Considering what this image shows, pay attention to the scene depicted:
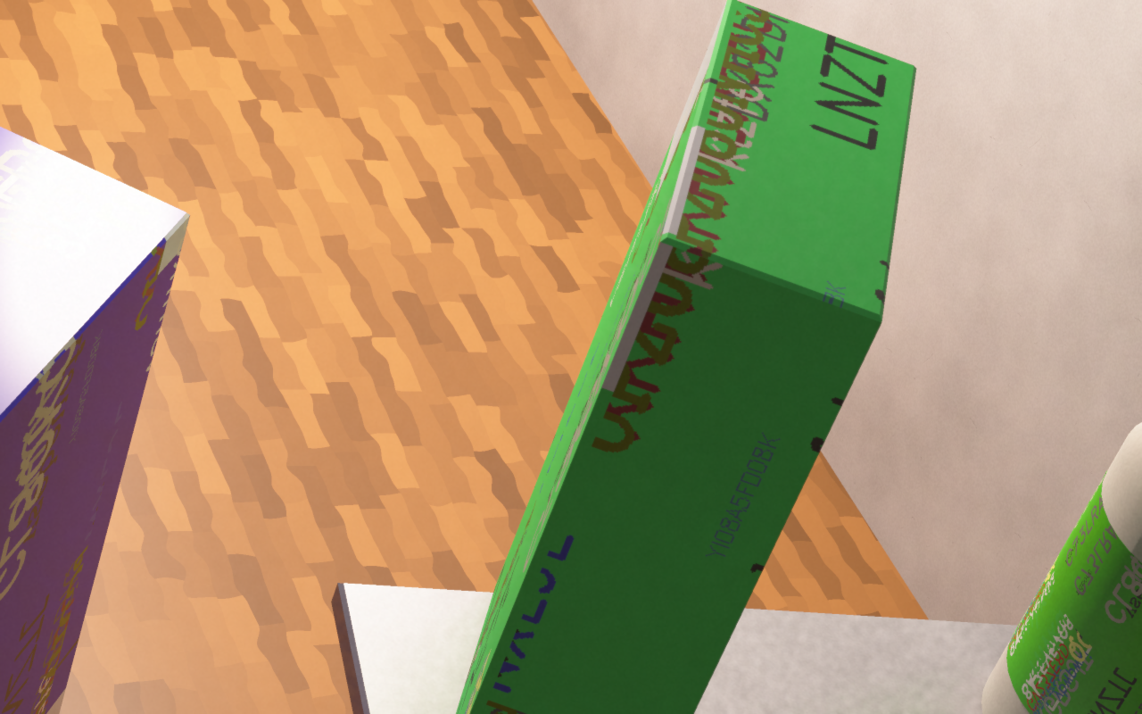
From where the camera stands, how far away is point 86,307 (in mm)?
546

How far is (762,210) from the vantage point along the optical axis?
1.393ft

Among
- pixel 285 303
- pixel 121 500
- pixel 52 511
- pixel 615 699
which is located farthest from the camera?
pixel 285 303

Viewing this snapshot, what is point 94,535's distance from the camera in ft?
2.074

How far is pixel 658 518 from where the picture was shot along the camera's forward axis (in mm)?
442

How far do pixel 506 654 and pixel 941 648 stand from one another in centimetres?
17.1

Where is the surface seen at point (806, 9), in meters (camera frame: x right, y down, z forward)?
(0.086, -0.127, 0.933)

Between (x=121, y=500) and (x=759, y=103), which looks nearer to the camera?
(x=759, y=103)

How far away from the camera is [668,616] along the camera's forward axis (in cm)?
45.4

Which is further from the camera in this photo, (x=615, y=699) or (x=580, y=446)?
(x=615, y=699)

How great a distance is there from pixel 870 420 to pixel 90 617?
0.293 meters

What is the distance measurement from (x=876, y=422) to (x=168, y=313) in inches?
9.87

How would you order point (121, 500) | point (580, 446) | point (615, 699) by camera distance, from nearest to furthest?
point (580, 446) < point (615, 699) < point (121, 500)

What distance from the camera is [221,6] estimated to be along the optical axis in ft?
3.420

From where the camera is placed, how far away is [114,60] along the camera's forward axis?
0.989 metres

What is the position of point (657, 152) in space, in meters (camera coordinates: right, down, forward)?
(0.035, -0.083, 1.031)

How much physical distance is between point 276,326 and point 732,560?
0.469 meters

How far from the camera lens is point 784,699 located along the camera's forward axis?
1.882 feet

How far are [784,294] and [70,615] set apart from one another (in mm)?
295

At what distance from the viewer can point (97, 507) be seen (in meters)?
0.623

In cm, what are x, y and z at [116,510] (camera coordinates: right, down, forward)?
(-14.2, 4.8, 79.7)

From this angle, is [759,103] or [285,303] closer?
[759,103]
